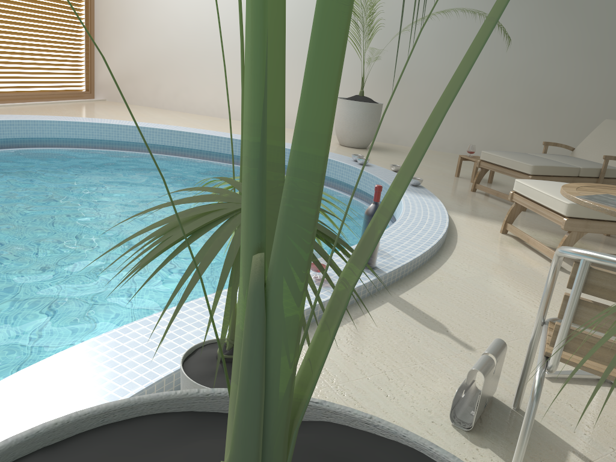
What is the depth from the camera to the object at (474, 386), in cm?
179.4
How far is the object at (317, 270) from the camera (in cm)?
255.8
